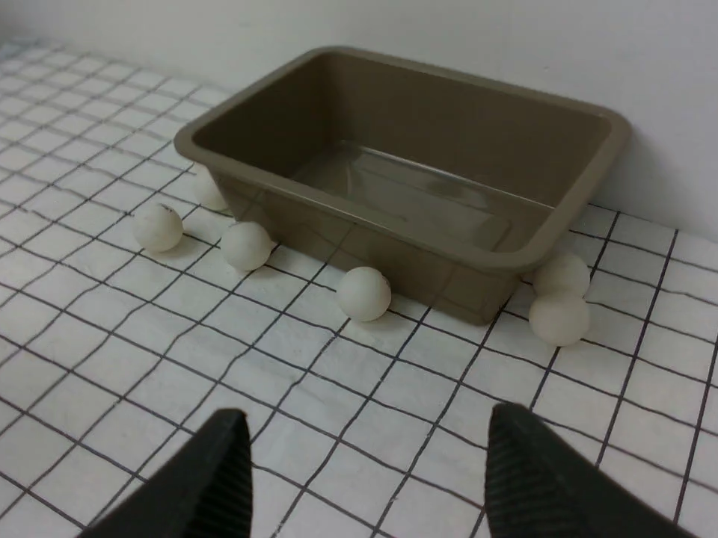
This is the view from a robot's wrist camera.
the surface at x=354, y=504 vs the surface at x=530, y=509, which is further away
Format: JSON

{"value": "surface at x=354, y=504"}

What distance is the surface at x=227, y=31 from the camera at, in cm? A rough figure will do. Format: JSON

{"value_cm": 70}

What's the additional depth of the surface at x=206, y=215 compared with the surface at x=559, y=416, in cm? A rough figure will do. Format: JSON

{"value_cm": 20}

